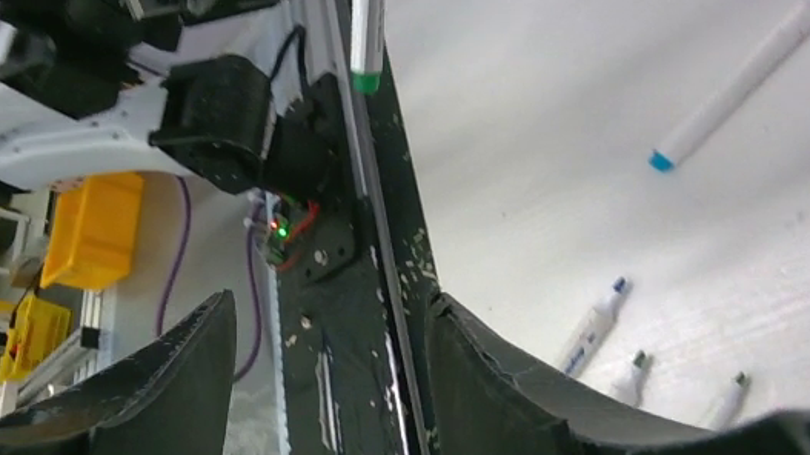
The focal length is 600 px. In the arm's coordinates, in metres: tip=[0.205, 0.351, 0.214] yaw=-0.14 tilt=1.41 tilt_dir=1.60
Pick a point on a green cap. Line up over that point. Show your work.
Green cap: pixel (363, 83)
Spot straight below the gripper: (654, 398)
Gap right in the picture ≈ -0.008 m
Gap up in the picture ≈ 0.085 m
Picture right, in the arm's axes = (cos(yaw), sin(yaw)) = (cos(-0.14), sin(-0.14)) = (0.990, -0.140)
Picture up, in the arm's axes = (-sin(yaw), cos(yaw)) = (0.140, 0.990)
Move = gap right × picture right + gap up × picture up = -0.008 × (0.990, -0.140) + 0.085 × (0.140, 0.990) = (0.004, 0.085) m
New position = tip + move = (0.205, 0.351) + (0.004, 0.085) = (0.209, 0.436) m
Distance to move = √(0.004² + 0.085²) = 0.085 m
Lined up before the move (within 0.02 m)? 0.085 ≥ 0.02, so no
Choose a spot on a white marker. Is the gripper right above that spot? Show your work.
White marker: pixel (595, 326)
Spot straight below the gripper: (654, 398)
Gap right in the picture ≈ -0.018 m
Gap up in the picture ≈ 0.038 m
Picture right, in the arm's axes = (cos(yaw), sin(yaw)) = (cos(-0.14), sin(-0.14)) = (0.990, -0.140)
Picture up, in the arm's axes = (-sin(yaw), cos(yaw)) = (0.140, 0.990)
Move = gap right × picture right + gap up × picture up = -0.018 × (0.990, -0.140) + 0.038 × (0.140, 0.990) = (-0.012, 0.040) m
New position = tip + move = (0.205, 0.351) + (-0.012, 0.040) = (0.193, 0.391) m
Distance to move = √((-0.012)² + 0.040²) = 0.042 m
Lined up (within 0.02 m)? 0.042 ≥ 0.02, so no
